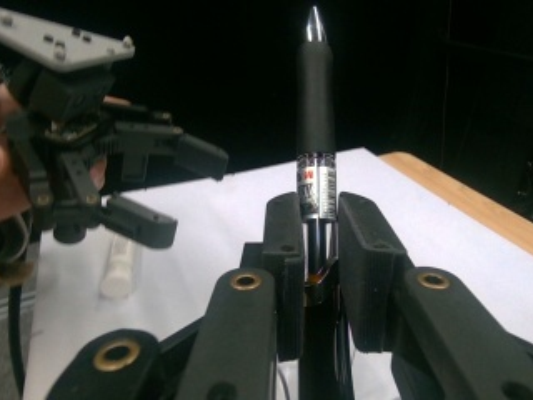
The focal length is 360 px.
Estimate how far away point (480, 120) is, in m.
1.44
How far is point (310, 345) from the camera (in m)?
0.09
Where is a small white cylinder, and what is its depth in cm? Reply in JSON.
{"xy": [124, 257], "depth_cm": 35.3}
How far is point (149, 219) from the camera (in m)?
0.20
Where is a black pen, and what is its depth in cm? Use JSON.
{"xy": [315, 154], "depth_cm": 10.1}
